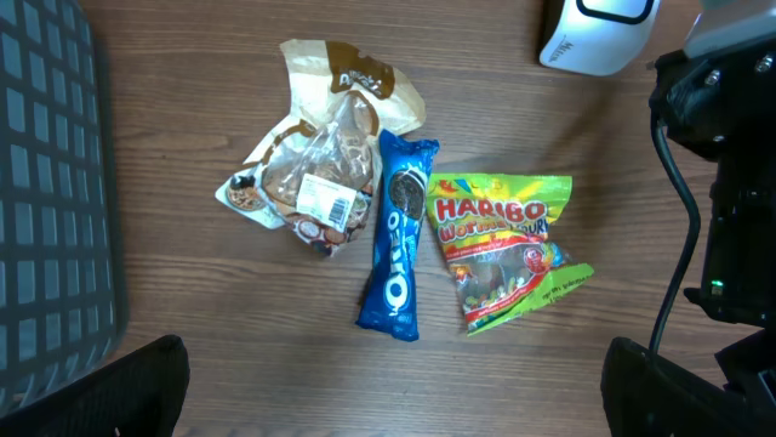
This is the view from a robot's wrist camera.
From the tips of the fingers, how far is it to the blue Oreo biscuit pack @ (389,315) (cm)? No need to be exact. 27 cm
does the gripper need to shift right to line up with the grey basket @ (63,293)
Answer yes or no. no
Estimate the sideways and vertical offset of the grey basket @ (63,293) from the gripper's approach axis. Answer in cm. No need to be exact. left 23 cm, down 10 cm
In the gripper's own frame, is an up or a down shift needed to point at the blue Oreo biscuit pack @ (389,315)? down
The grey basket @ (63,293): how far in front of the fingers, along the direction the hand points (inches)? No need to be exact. 6 in
